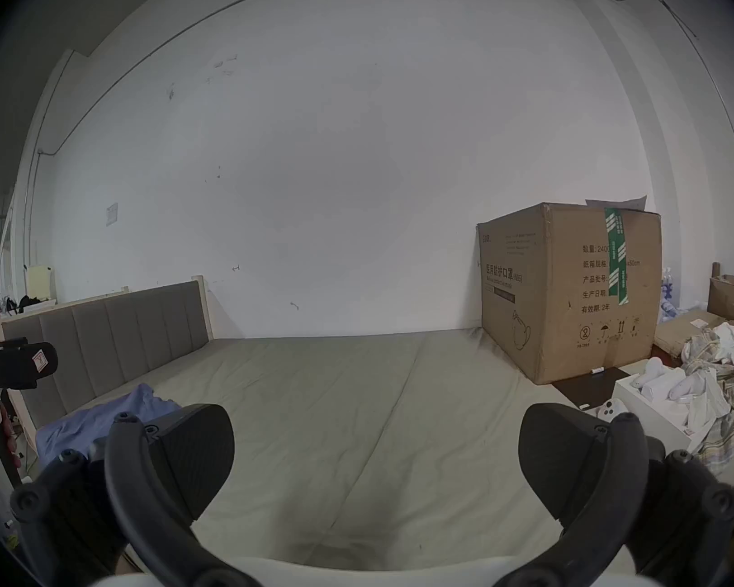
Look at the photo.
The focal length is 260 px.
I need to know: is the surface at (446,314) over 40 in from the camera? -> yes
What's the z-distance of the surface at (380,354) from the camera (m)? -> The camera is 0.985 m from the surface at (380,354).
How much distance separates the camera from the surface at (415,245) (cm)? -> 118.0 cm or so.
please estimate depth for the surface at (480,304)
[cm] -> Close to 118.4 cm.
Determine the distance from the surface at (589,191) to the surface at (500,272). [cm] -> ~88.1 cm
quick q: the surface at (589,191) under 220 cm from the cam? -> yes
